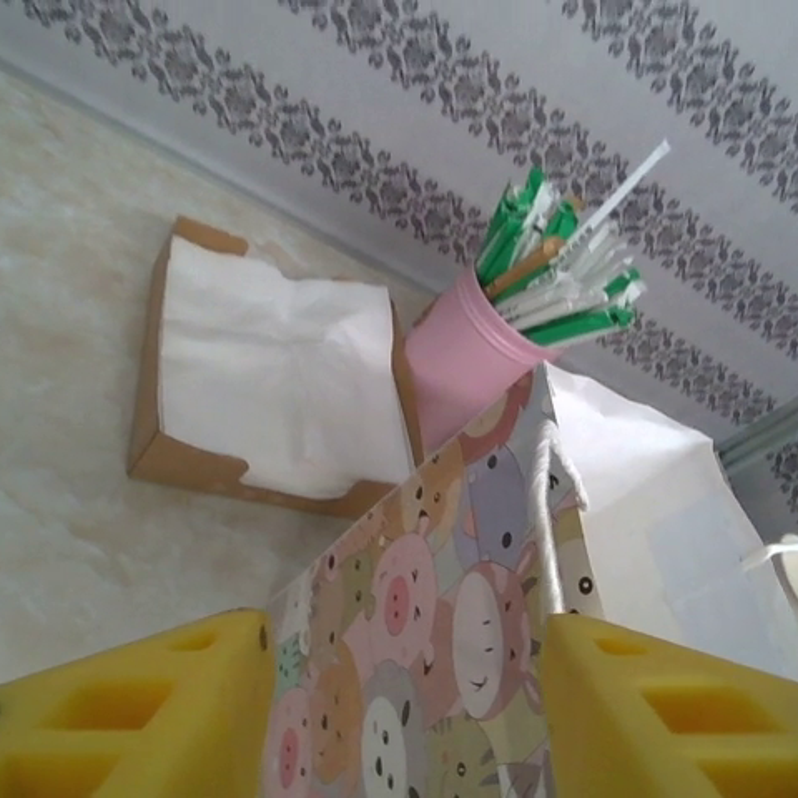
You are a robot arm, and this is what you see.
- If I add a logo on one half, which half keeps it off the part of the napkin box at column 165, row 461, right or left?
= right
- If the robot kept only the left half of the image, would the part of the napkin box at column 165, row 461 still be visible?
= yes
